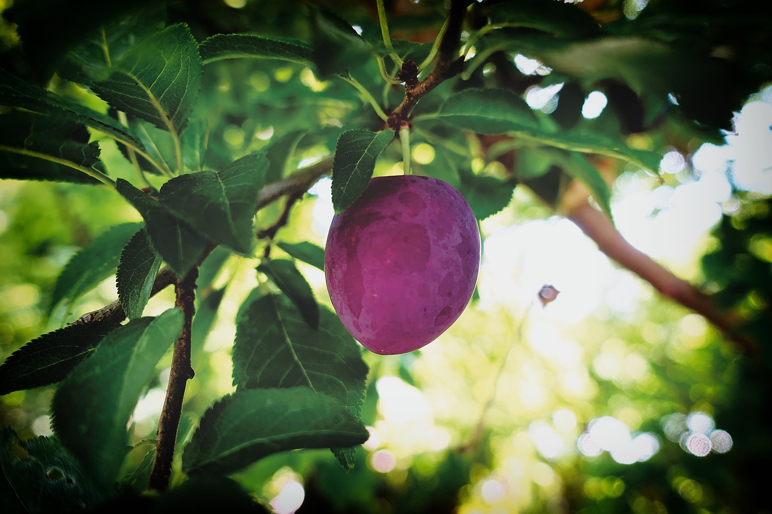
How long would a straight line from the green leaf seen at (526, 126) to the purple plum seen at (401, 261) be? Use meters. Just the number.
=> 0.063
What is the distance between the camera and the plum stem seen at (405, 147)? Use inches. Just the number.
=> 5.5
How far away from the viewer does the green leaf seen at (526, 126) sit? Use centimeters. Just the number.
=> 14.6
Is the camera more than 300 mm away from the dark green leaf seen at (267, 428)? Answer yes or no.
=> no
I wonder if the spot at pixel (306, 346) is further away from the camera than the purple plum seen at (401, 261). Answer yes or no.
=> yes
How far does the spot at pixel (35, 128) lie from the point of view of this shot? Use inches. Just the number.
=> 4.4
